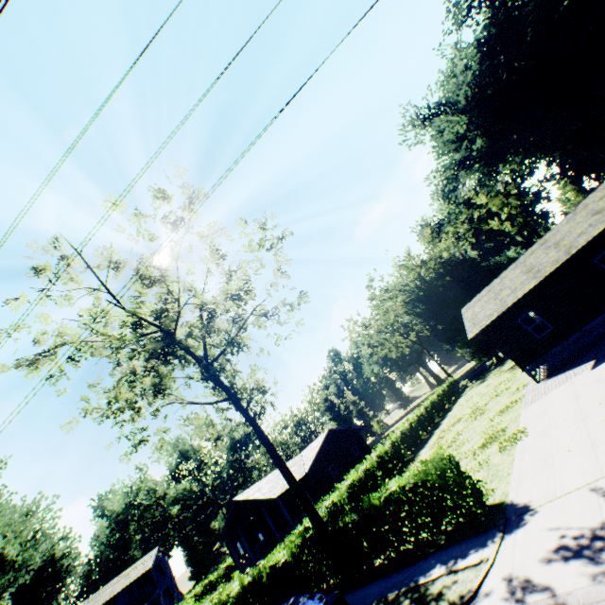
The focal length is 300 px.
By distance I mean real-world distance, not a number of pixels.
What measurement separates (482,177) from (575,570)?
40.7 meters

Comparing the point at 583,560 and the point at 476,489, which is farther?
the point at 476,489

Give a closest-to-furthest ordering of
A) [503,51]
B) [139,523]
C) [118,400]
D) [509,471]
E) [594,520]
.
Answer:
[594,520], [509,471], [118,400], [503,51], [139,523]

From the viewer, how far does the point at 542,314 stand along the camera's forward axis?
1870cm

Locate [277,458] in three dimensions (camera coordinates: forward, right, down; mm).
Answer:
(18625, -1542, 9574)

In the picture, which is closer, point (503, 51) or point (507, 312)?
point (507, 312)

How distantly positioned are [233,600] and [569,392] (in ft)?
67.1

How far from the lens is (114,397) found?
19.2 meters

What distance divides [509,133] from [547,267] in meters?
28.3

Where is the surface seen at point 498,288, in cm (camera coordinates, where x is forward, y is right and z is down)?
(2225, 1443, -101)

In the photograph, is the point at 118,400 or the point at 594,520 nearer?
the point at 594,520

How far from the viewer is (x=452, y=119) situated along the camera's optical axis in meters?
36.9

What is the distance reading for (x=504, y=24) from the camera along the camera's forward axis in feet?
106

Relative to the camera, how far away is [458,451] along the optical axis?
1819 centimetres

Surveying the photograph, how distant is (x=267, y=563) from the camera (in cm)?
1463

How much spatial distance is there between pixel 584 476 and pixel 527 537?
7.51 feet

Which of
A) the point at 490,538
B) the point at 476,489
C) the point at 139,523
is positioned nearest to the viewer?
the point at 490,538

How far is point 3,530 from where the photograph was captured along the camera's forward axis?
22656 millimetres

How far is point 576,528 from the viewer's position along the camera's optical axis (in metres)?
6.41

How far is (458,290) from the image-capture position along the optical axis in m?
45.3

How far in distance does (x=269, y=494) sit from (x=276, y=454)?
10.9 m

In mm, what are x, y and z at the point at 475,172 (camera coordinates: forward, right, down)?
(36281, 20805, -15590)

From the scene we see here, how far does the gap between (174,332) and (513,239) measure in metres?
63.5
